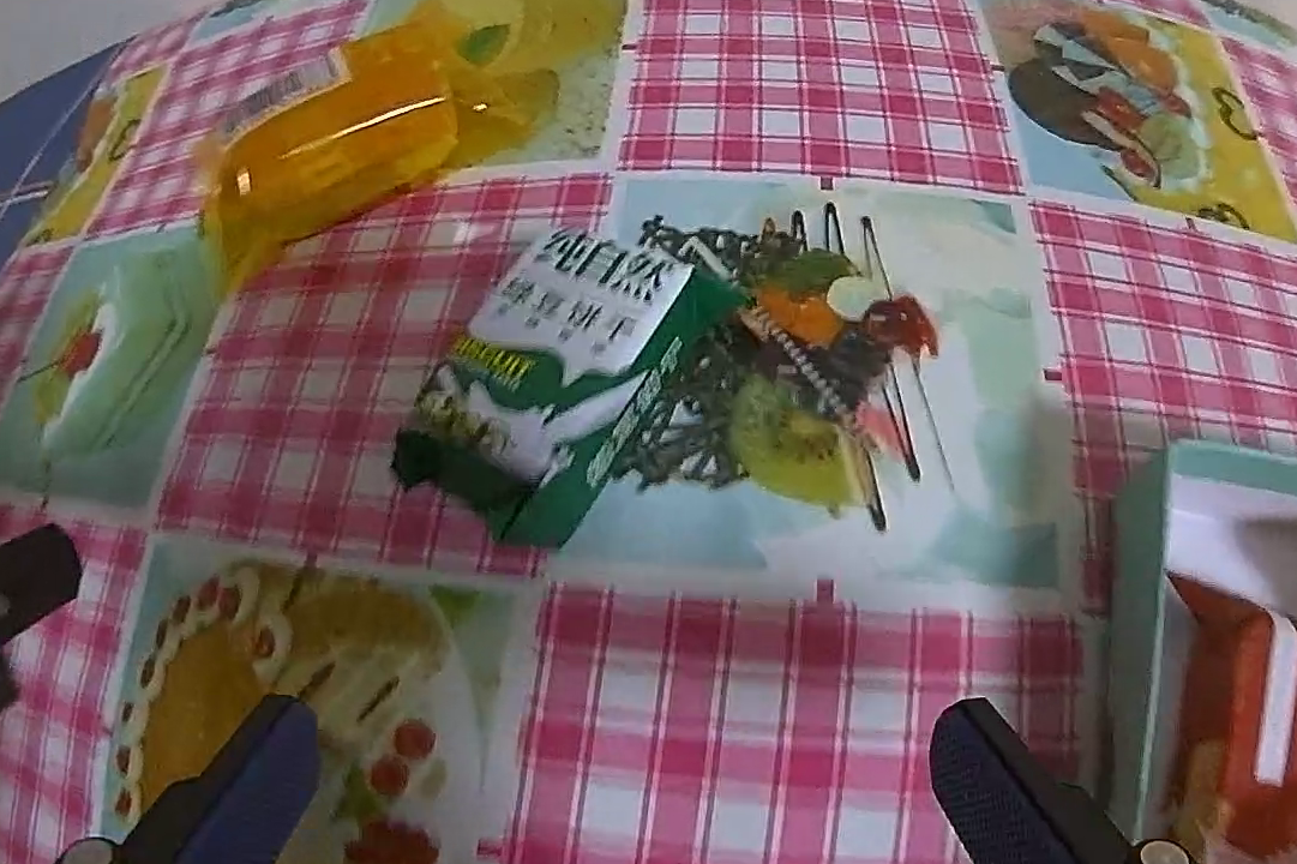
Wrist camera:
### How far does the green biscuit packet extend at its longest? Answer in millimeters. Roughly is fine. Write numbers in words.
Seventy-one millimetres.

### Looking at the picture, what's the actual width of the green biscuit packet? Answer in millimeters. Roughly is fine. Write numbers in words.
Forty-five millimetres.

